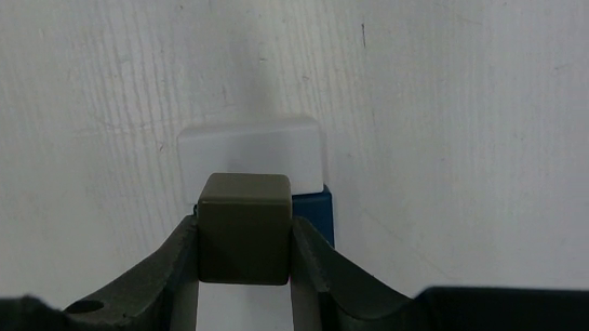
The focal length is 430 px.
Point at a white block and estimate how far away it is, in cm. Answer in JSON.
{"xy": [249, 147], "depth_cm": 17.3}
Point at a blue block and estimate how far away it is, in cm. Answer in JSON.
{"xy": [317, 210], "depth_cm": 17.9}
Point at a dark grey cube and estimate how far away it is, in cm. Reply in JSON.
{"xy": [243, 240], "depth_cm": 13.2}
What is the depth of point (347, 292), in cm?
7.9
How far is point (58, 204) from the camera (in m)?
0.19
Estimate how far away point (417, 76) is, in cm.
17.9
